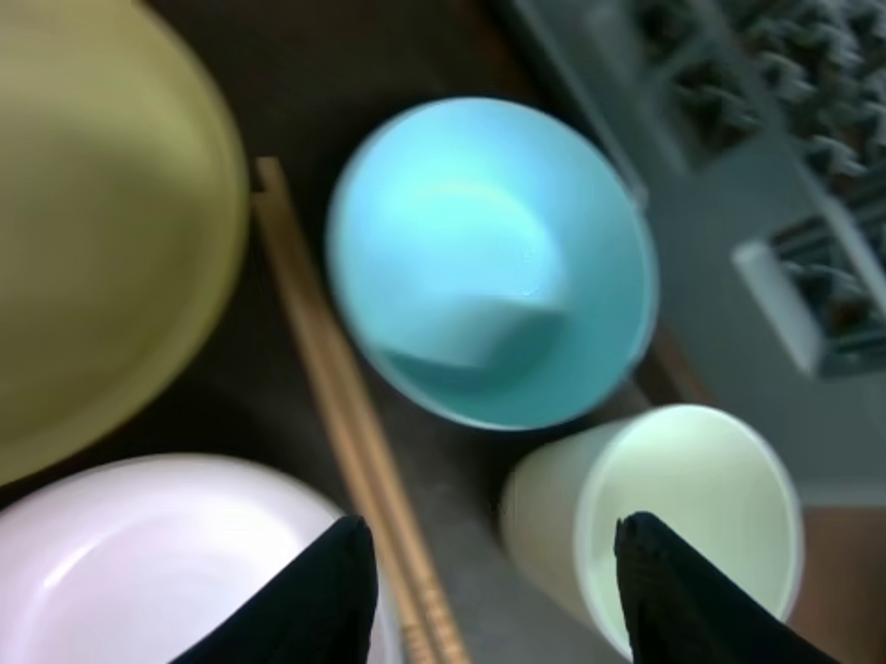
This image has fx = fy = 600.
Prompt: Suppose the picture were reflected as in a mirror. Where would the gripper sit relative to the pale cup @ (689, 498), right or left?
Response: Right

Prompt: Suppose someone exchanges the positions of the pale cup @ (689, 498) and the chopsticks @ (329, 351); where would the pale cup @ (689, 498) sit relative to the chopsticks @ (329, 351) in the photo, left or right?
Response: Left

